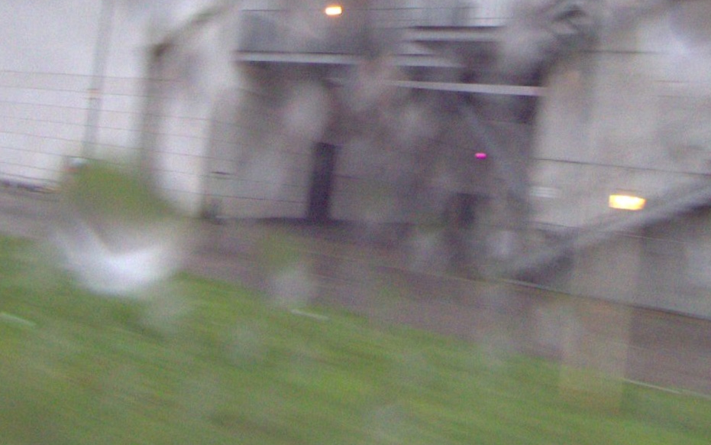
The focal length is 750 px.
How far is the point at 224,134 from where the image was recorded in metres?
19.9

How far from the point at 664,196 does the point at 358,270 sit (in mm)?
5036

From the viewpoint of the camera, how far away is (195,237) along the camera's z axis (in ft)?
49.3

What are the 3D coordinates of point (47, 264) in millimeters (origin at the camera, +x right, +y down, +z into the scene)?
(-3313, 431, 8299)

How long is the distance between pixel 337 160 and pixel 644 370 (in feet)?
57.9

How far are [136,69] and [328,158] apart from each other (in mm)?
6334

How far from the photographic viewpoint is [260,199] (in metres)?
21.4

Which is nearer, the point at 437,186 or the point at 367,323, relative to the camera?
the point at 367,323

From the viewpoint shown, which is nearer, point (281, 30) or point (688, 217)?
point (688, 217)

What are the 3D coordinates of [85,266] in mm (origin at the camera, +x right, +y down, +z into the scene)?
(-3084, 479, 8820)

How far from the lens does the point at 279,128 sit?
21.7 m

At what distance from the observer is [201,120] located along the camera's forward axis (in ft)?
64.1

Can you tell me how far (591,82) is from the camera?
14.1m

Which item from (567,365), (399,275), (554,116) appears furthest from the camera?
(554,116)

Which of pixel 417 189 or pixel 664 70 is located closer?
pixel 664 70

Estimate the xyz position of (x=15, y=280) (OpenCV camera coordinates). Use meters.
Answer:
(-3.21, 0.53, 7.30)

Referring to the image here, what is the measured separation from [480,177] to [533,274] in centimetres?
1959

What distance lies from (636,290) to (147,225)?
30.6 ft

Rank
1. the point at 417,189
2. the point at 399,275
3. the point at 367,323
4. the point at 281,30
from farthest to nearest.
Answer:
the point at 417,189 > the point at 281,30 > the point at 399,275 > the point at 367,323

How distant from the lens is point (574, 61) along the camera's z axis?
14.3 metres

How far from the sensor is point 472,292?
11599 millimetres

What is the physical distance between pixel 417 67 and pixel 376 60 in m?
1.09

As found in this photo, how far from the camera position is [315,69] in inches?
797
